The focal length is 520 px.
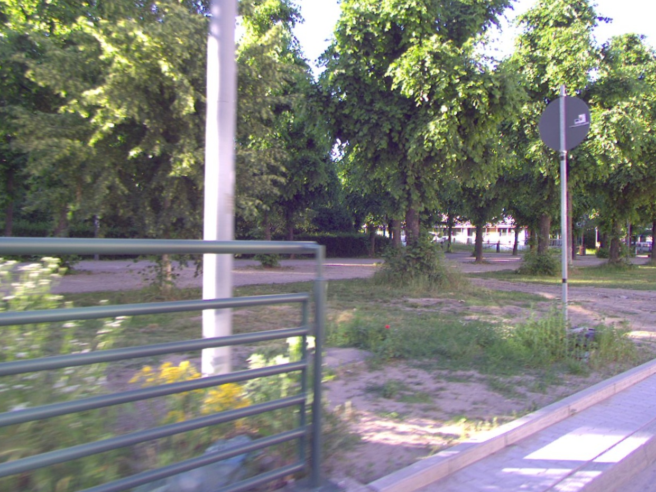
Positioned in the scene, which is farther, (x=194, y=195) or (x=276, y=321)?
(x=194, y=195)

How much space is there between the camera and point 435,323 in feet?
25.9

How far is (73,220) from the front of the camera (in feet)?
31.4

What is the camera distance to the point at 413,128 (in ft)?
42.3

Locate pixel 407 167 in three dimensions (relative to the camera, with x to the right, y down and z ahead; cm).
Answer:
(212, -203, 1418)

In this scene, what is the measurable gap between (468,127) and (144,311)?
8.78 m

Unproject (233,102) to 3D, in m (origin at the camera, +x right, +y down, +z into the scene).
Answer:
(-0.60, -0.88, 3.32)

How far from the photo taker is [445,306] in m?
10.2

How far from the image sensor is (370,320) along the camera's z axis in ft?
25.1

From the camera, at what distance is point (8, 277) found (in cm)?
1325

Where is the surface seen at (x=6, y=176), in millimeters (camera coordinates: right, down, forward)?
(-12499, -2577, 19864)

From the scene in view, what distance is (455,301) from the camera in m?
10.9

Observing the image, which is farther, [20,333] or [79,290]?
[79,290]

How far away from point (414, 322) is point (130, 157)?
562 centimetres

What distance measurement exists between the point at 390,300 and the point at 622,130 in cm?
1098

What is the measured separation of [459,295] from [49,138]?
861 cm

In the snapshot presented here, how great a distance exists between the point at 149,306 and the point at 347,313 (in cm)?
334

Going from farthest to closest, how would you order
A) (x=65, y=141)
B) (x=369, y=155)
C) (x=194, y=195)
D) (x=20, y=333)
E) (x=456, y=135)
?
(x=369, y=155), (x=456, y=135), (x=194, y=195), (x=65, y=141), (x=20, y=333)

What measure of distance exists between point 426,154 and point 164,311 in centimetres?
857

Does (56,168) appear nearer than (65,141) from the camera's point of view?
No

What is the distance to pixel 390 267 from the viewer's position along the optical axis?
1396 centimetres

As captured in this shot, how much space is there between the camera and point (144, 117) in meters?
9.90

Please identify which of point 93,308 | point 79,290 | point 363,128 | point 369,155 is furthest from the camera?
point 369,155
